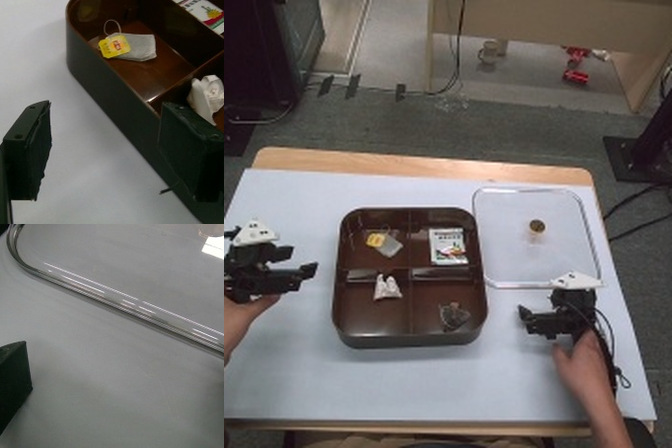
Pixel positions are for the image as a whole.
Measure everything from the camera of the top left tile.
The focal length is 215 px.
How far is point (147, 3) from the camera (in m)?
0.260
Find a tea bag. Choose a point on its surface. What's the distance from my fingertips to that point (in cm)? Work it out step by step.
Where the fingertips would meet: pixel (105, 120), depth ≈ 11.4 cm
Tea bag: pixel (126, 46), depth ≈ 24.4 cm
Ahead = object depth - fingertip depth = 24.4 - 11.4 = 13.0 cm
Right of the fingertips ≈ 3.6 cm
Down from the fingertips ≈ -7.5 cm
Distance = √(ahead² + right² + down²) = √(13.0² + 3.6² + (-7.5)²) = 15.4 cm
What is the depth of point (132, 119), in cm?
17.3
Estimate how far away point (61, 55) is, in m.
0.247
